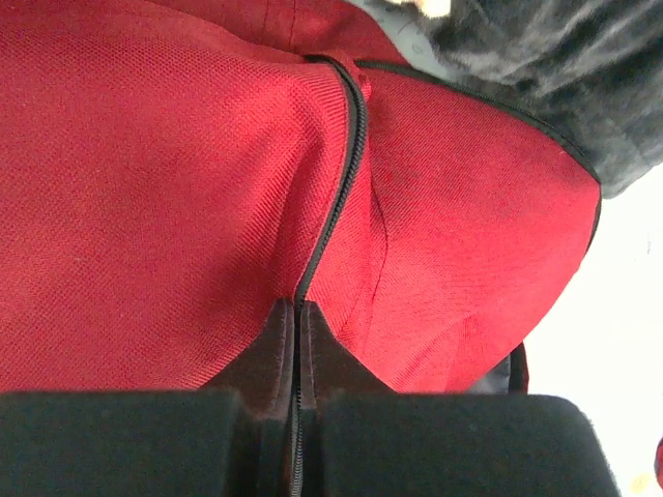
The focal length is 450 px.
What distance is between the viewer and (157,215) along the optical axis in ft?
0.532

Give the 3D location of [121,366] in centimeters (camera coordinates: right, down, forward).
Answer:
(-7.7, 4.3, 15.9)

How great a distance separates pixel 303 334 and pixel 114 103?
4.42 inches

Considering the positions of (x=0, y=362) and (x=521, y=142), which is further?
(x=521, y=142)

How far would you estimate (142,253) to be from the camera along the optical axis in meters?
0.161

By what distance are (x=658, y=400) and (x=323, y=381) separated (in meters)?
0.589

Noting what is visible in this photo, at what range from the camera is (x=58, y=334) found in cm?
15.3

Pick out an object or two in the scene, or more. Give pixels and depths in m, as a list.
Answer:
- black zipper [345, 176]: 0.174 m

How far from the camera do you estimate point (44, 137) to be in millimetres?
152

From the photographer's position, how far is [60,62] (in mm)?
151

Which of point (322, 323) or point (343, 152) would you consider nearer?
point (322, 323)

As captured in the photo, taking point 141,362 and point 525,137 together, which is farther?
point 525,137

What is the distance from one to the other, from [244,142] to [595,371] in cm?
45.5

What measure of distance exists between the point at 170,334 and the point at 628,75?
25.0cm

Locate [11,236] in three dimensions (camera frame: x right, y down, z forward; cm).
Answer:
(-11.2, -0.4, 14.9)

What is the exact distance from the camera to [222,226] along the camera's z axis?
16.6 cm

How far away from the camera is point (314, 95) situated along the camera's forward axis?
172 mm

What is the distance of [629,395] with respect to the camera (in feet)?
1.623
